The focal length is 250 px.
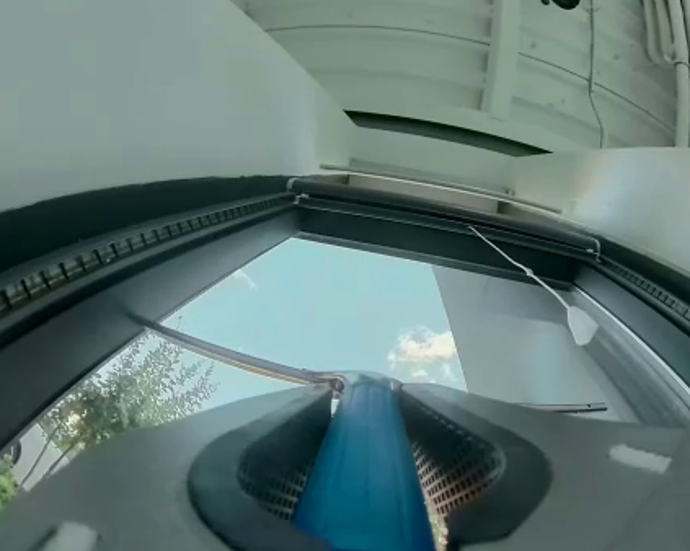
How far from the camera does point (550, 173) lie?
64.7 cm

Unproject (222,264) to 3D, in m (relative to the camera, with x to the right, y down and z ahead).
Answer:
(-0.153, -0.013, 0.294)

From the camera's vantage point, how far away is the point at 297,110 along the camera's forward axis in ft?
1.525

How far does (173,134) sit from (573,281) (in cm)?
74.1

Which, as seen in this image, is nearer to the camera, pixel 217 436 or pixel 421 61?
pixel 217 436

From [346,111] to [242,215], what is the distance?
1.128 m

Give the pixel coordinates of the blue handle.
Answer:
(362,471)

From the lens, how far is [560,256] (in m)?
0.394

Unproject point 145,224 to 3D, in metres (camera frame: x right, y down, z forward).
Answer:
(-0.183, -0.045, 0.193)

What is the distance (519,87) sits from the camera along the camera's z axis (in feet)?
3.238

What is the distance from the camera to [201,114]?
24.4 cm

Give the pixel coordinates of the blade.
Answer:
(261,365)

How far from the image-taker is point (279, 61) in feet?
1.117

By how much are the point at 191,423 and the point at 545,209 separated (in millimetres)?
849

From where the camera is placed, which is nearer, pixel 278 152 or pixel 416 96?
pixel 278 152

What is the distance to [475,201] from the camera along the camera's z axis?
41.18 inches

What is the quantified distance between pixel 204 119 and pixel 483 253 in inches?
19.83

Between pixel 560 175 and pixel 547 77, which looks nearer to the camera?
pixel 560 175

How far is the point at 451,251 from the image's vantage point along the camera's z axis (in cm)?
45.7
